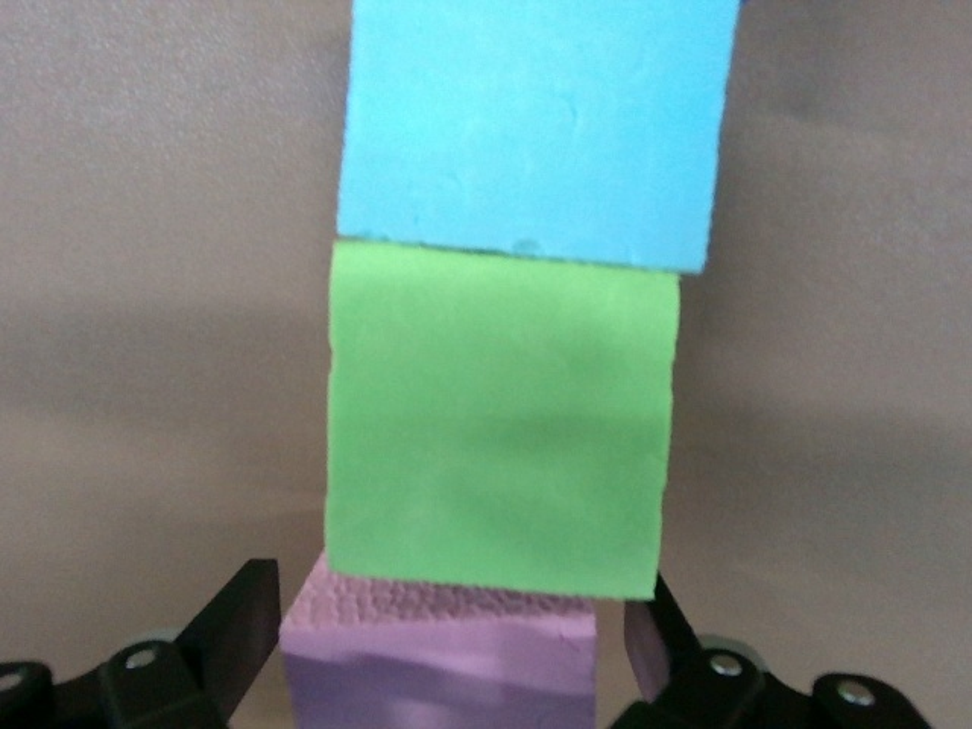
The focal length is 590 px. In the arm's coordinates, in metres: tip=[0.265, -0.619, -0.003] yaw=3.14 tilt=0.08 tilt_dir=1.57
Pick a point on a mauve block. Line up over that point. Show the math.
Mauve block: at (441, 684)
Where the gripper would land: (454, 586)
Offset right in the image ≈ 0.002 m
Offset up in the image ≈ 0.011 m (measured in the arm's xy plane; from this camera angle, the point appears below the landing spot)
Image right, in the arm's axes = (cos(yaw), sin(yaw)) = (cos(3.14), sin(3.14)) = (-1.000, 0.002)
Image up, in the arm's axes = (-sin(yaw), cos(yaw)) = (-0.002, -1.000)
Move = offset right × image right + offset up × image up = 0.002 × (-1.000, 0.002) + 0.011 × (-0.002, -1.000) = (-0.002, -0.011) m
Goal = tip + move = (0.265, -0.619) + (-0.002, -0.011) = (0.263, -0.630) m
Length of the move = √((-0.002)² + (-0.011)²) = 0.011 m
Lined up to begin with (within 0.02 m)? 0.011 < 0.02, so yes
